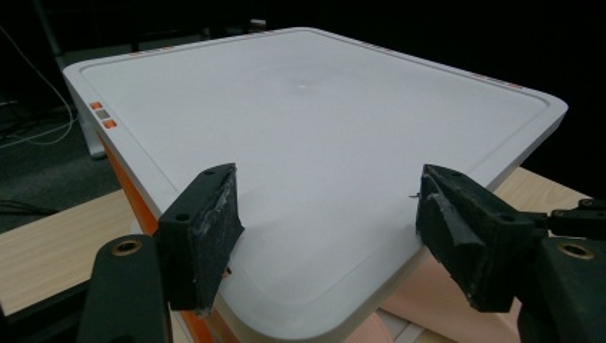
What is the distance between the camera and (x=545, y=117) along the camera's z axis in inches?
6.88

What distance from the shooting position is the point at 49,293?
0.868ft

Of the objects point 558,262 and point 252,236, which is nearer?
point 558,262

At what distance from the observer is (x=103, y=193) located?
134.7cm

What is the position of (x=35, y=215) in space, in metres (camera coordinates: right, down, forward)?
(-1.070, 0.173, 1.228)

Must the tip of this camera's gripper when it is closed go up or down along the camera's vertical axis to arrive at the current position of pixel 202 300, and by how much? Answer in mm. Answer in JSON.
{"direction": "down", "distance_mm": 21}

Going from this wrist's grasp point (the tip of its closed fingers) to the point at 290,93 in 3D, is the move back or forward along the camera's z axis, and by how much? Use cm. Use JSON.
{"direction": "forward", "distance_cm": 8.8}

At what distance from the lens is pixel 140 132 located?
0.155 meters

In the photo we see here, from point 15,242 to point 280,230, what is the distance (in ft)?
1.170

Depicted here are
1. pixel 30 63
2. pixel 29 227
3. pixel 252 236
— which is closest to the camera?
pixel 252 236

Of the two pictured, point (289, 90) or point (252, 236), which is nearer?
point (252, 236)

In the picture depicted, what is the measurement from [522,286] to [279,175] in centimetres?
8.5

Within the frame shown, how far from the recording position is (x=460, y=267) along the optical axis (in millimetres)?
73

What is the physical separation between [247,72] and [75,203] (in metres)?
1.421

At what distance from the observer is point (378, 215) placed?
101 millimetres

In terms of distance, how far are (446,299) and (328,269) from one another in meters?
0.210

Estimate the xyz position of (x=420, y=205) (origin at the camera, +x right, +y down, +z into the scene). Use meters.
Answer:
(0.036, 0.010, 0.093)

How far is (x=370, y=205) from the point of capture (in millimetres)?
106

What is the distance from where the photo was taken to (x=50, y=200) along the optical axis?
1.303 m

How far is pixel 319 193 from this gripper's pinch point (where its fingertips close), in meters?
0.005

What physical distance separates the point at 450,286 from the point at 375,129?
0.159 m

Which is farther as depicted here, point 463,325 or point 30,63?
point 30,63

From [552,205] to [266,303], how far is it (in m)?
0.432

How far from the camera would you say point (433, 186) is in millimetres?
89

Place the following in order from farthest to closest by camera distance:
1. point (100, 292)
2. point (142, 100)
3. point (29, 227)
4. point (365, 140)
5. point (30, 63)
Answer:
point (30, 63) → point (29, 227) → point (142, 100) → point (365, 140) → point (100, 292)

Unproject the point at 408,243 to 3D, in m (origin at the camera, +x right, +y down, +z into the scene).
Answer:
(0.030, 0.021, 0.090)

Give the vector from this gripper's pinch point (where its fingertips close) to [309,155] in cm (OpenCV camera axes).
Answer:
(-0.7, -1.5, 3.2)
